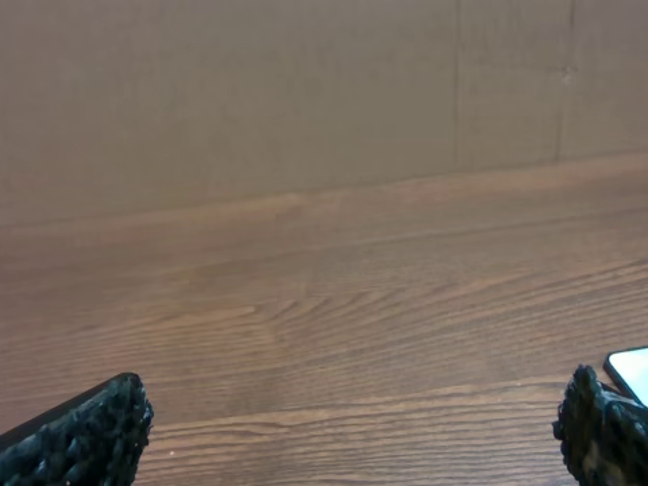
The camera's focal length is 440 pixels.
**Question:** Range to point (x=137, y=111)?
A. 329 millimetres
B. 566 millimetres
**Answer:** B.

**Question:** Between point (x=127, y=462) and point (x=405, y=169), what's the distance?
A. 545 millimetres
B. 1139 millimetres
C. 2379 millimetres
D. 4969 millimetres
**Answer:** A.

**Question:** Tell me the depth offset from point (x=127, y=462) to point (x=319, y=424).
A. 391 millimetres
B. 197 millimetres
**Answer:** B.

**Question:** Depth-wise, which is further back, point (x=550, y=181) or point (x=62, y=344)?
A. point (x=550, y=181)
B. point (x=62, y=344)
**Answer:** A.

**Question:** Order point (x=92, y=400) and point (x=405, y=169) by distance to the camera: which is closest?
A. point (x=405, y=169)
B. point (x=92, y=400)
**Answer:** B.

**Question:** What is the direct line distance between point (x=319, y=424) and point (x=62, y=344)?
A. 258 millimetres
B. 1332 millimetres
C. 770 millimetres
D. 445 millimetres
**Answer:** A.

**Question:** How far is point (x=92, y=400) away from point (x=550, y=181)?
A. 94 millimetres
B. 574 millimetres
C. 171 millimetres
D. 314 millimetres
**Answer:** B.

